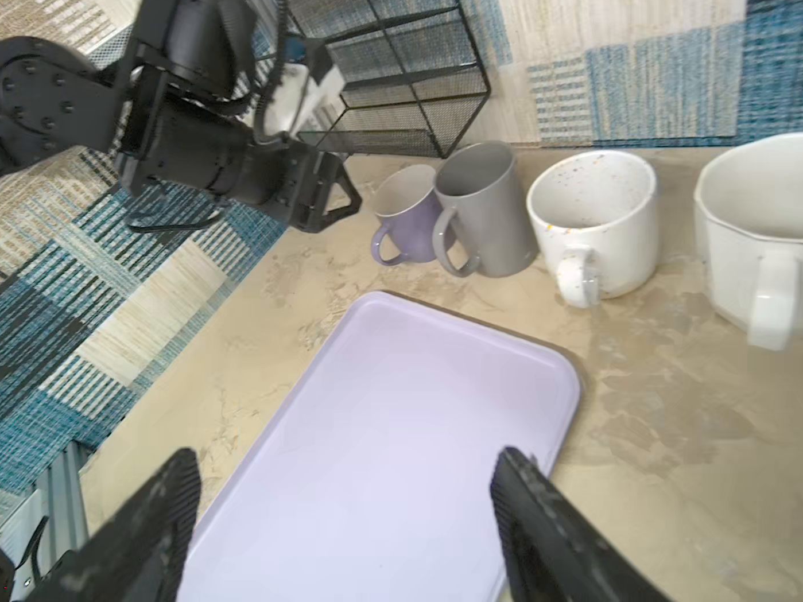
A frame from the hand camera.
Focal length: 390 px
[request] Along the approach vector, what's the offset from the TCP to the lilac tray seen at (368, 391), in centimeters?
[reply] Approximately 24.3 centimeters.
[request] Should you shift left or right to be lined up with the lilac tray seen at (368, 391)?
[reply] Right, I think.
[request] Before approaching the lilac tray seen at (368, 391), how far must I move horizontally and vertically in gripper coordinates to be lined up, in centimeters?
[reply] The gripper should go 2.7 centimeters to the right and 22.0 centimeters down.
